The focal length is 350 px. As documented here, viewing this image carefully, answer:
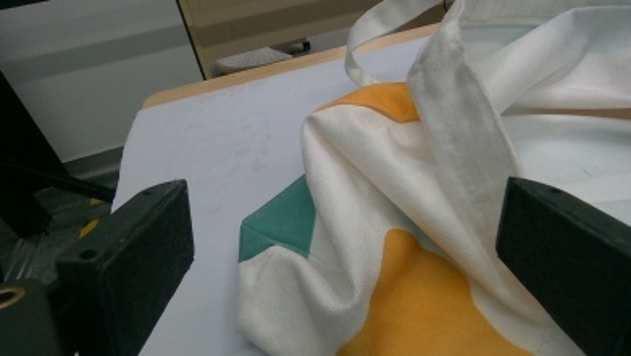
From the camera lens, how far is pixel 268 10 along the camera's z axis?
128.8cm

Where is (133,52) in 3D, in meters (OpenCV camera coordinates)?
(-0.645, -0.446, 1.216)

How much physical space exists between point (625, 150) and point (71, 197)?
1.54 m

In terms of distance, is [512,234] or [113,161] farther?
[113,161]

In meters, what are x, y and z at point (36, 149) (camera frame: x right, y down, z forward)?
(-0.992, -0.103, 1.215)

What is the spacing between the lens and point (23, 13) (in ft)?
3.47

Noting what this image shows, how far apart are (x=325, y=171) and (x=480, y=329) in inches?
3.93

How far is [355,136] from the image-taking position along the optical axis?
189 millimetres

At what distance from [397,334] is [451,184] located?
0.07 m

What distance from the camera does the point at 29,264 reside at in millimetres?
1067

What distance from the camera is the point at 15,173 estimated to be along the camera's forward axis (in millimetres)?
1066

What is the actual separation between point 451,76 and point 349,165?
0.07 meters

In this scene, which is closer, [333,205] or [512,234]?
[512,234]

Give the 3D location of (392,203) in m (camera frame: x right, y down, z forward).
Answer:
(0.041, 0.014, 0.186)

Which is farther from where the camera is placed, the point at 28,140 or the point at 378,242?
the point at 28,140

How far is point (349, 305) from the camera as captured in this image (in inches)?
5.49

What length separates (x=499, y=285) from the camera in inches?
5.81

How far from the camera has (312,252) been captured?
18.7cm

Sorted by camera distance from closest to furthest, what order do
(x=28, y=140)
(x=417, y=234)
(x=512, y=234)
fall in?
(x=512, y=234) → (x=417, y=234) → (x=28, y=140)

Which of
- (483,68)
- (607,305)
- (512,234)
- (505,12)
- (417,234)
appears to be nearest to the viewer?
(607,305)

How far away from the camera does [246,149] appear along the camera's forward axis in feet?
1.02

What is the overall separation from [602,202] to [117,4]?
1.36 meters

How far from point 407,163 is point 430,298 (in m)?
0.07
